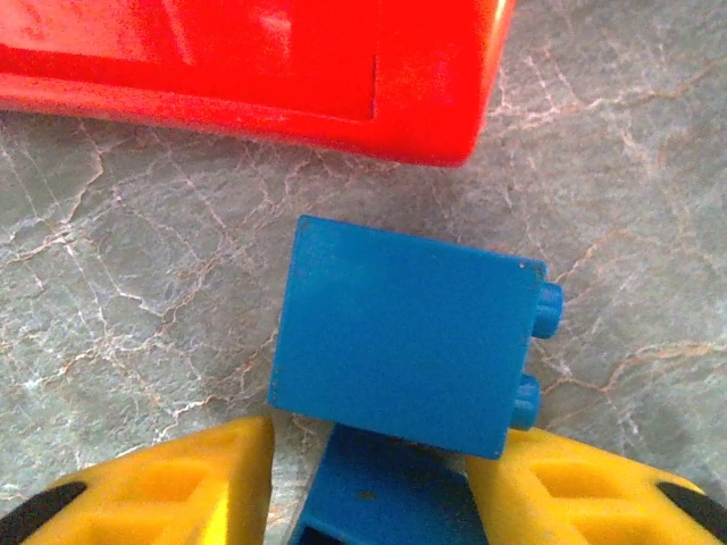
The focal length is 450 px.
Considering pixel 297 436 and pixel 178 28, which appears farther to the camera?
pixel 297 436

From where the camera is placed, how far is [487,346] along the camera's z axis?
6.7cm

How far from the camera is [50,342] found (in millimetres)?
112

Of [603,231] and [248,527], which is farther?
[603,231]

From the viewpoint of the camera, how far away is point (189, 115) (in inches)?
2.74

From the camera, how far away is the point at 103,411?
112 millimetres

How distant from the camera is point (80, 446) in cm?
11.4

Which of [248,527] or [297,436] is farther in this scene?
[297,436]

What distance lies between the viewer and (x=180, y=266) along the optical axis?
0.348ft

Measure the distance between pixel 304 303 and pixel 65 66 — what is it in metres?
0.053

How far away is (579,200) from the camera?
0.093m

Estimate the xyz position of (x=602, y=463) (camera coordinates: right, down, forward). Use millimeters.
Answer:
(37, 31, 69)

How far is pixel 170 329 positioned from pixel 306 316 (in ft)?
0.177

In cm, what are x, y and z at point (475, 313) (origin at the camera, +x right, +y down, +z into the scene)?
(1.6, 0.7, 6.7)

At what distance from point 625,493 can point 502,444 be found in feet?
0.056

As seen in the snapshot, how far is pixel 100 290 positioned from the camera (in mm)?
109
